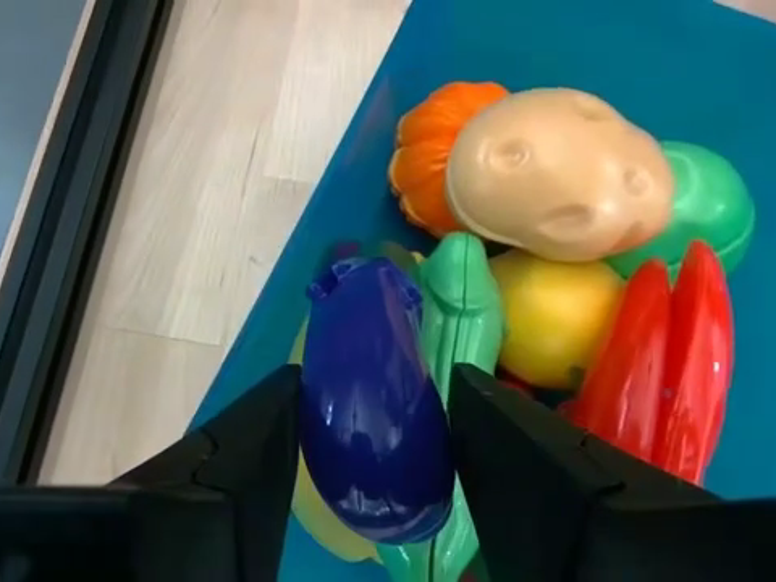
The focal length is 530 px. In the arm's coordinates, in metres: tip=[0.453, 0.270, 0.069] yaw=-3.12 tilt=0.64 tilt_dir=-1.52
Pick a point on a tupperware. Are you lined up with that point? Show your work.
Tupperware: pixel (291, 307)
Spot straight below the gripper: (378, 387)
Gap right in the picture: about -0.020 m
Gap up in the picture: about 0.019 m
Picture right, in the arm's axes = (cos(yaw), sin(yaw)) = (cos(-3.12), sin(-3.12)) = (-1.000, -0.022)
Picture up, in the arm's axes = (-sin(yaw), cos(yaw)) = (0.022, -1.000)
Move = gap right * picture right + gap up * picture up = -0.020 * (-1.000, -0.022) + 0.019 * (0.022, -1.000) = (0.020, -0.019) m
Target = tip + move = (0.453, 0.270) + (0.020, -0.019) = (0.473, 0.251) m
Distance to move = sqrt(0.020^2 + (-0.019)^2) = 0.028 m
Lined up (within 0.02 m)? 0.028 >= 0.02, so no
